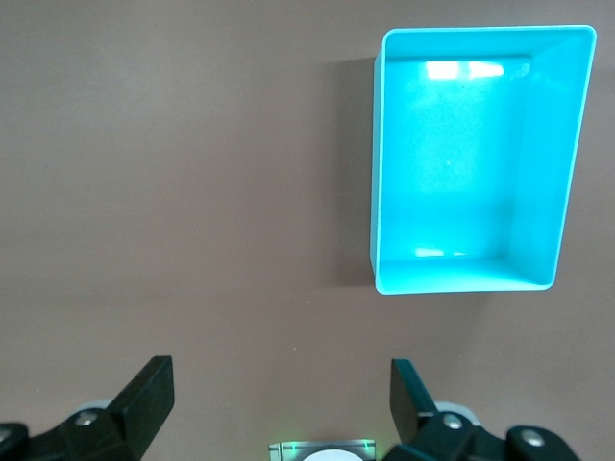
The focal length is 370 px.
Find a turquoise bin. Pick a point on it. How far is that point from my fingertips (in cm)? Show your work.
Where the fingertips would meet: at (285, 367), depth: about 16.4 cm
Turquoise bin: at (479, 106), depth: about 52.7 cm
Forward = object depth - fingertip depth = 52.7 - 16.4 = 36.3 cm
Right of the fingertips: about 25.2 cm
Down from the fingertips: about -23.9 cm
Distance = sqrt(forward^2 + right^2 + down^2) = sqrt(36.3^2 + 25.2^2 + (-23.9)^2) = 50.2 cm
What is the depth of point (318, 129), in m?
0.534
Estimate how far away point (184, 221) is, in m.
0.568
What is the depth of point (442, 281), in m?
0.512
